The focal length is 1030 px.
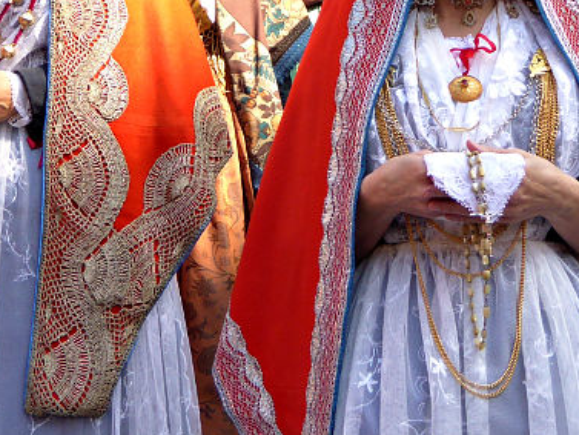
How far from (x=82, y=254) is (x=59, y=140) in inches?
10.7

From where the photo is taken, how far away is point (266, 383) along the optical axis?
2.16 m

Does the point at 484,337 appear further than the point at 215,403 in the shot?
No

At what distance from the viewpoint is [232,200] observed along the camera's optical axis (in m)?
3.15

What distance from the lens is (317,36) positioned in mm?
2186

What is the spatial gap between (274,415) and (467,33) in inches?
34.1

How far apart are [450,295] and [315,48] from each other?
23.2 inches

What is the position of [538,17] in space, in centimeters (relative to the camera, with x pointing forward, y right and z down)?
(212, 50, -40)

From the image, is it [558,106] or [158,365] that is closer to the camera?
[558,106]

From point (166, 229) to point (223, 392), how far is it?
47 cm

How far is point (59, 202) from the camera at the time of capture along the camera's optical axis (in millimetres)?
2363

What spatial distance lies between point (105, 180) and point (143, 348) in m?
0.41

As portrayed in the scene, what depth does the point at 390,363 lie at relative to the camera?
1.93 metres

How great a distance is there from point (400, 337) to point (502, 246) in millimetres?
259

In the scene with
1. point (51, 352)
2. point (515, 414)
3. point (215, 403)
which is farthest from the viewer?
point (215, 403)

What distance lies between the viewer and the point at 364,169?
2.05 metres

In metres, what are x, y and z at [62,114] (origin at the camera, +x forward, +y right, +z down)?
(2.38, -0.54, -0.24)

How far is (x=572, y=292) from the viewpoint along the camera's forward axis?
1.97 meters

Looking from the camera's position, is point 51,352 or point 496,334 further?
point 51,352

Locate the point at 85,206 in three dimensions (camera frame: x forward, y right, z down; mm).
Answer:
(2392, -479, -24)

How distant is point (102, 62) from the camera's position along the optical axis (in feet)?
8.00

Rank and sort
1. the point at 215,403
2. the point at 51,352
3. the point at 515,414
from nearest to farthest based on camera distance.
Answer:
the point at 515,414 → the point at 51,352 → the point at 215,403

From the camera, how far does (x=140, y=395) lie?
7.90ft
